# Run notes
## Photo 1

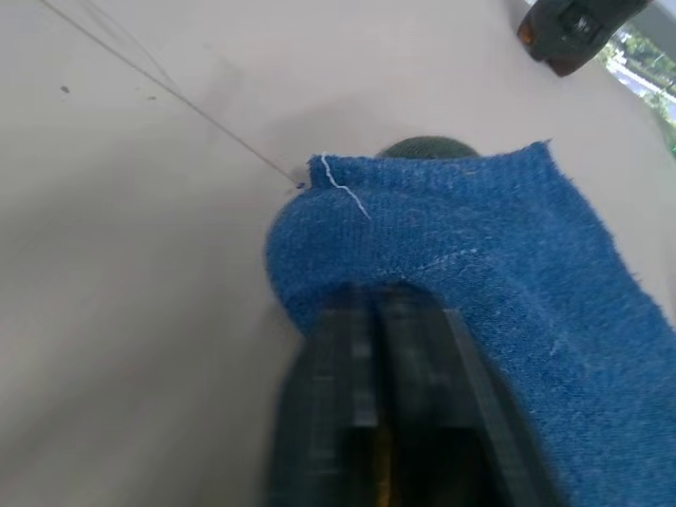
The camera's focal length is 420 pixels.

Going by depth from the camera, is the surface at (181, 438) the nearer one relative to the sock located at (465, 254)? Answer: Yes.
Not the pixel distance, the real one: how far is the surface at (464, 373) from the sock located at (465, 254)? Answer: ~0.044 m.
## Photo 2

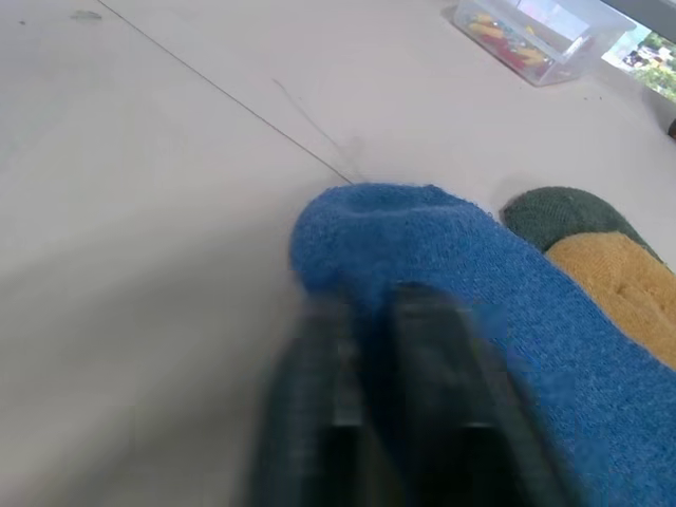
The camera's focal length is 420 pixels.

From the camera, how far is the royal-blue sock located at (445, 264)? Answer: ~0.101 m.
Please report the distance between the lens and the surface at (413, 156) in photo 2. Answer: ~0.176 m.
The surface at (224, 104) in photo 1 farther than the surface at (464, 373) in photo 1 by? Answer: ~0.067 m.
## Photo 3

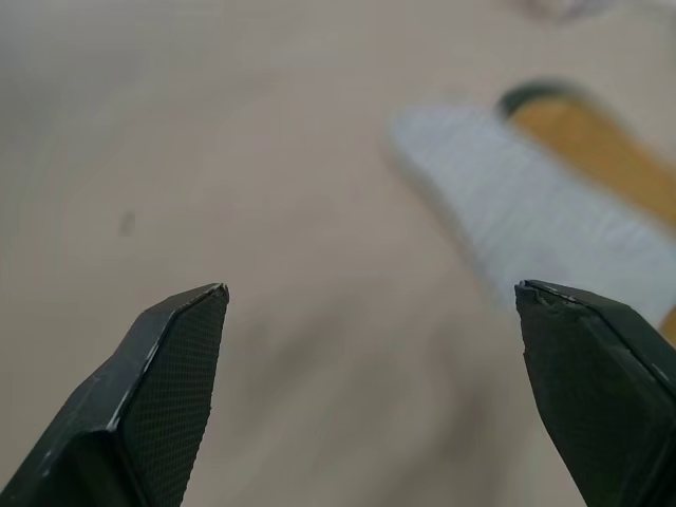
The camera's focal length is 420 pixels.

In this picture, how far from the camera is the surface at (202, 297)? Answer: ~0.089 m.
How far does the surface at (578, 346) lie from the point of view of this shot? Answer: ~0.073 m.
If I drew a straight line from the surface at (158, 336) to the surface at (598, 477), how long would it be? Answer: ~0.075 m.
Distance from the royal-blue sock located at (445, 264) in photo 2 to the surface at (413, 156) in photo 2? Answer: ~0.087 m.
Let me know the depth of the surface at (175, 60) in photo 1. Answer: ~0.131 m.
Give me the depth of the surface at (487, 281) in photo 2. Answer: ~0.102 m.
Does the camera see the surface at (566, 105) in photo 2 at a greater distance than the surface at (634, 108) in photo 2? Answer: No.
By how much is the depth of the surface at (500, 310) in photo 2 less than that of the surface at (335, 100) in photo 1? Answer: 0.057 m.
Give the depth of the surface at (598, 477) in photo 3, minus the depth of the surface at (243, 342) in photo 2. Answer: -0.031 m.
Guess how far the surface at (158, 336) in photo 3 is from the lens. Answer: ~0.068 m.
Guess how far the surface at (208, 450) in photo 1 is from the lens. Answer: ~0.078 m.
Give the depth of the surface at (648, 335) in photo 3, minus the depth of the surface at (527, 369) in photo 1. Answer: -0.031 m.
